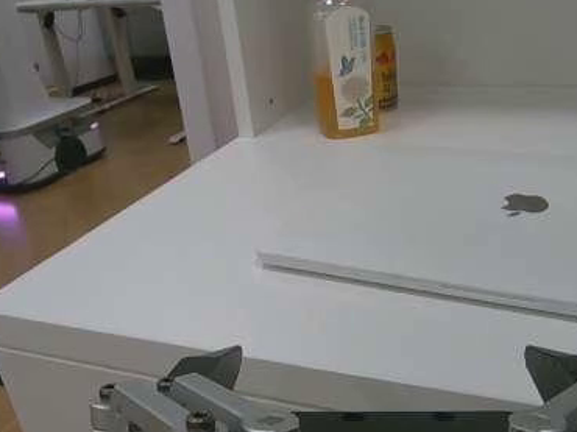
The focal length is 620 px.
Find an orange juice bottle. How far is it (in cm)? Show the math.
Location: (342, 22)
Edge pixels: (312, 30), (370, 26)
Size in pixels = √((370 − 312)² + (30 − 26)²) = 58 px
Real size ≈ 5.5 cm
Distance from the camera = focal length × real size ÷ size in pixels = 620 × 5.5 ÷ 58 = 58.8 cm
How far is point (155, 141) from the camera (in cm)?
327.6
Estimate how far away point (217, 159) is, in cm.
59.8
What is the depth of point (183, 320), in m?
0.34
